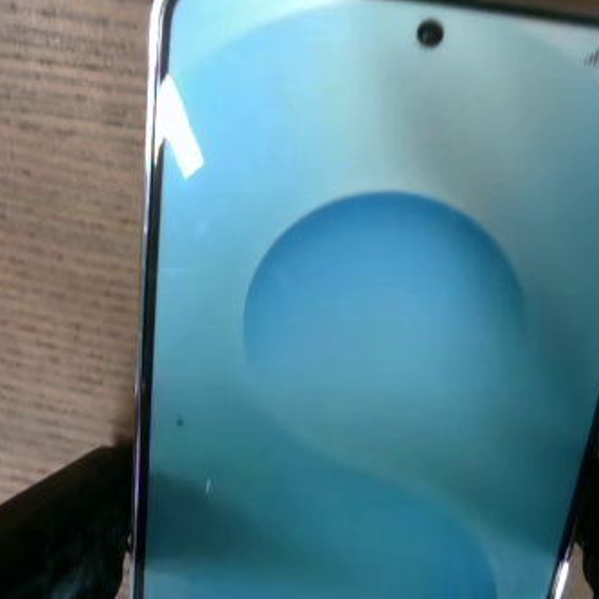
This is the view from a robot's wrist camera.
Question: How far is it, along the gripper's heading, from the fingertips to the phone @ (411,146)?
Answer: 7 millimeters

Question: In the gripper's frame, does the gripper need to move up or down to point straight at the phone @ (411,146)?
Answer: up

